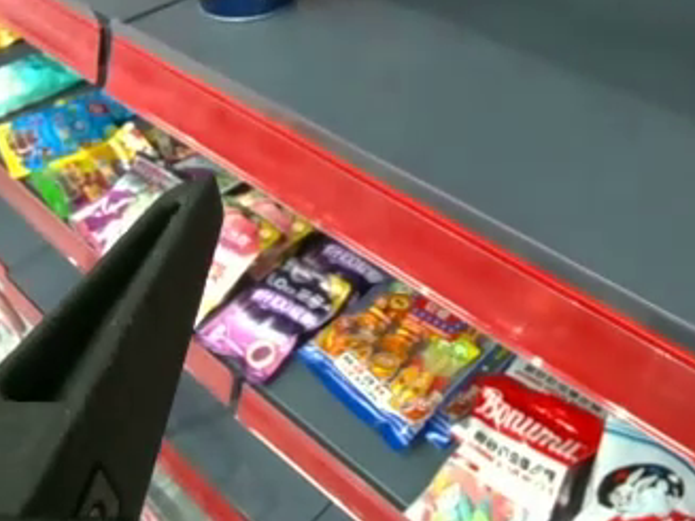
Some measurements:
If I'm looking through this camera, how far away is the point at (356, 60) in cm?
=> 41.7 cm
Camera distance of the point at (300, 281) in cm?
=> 84.3 cm
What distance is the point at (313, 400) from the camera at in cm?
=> 73.4 cm
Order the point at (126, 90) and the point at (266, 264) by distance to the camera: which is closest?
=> the point at (126, 90)
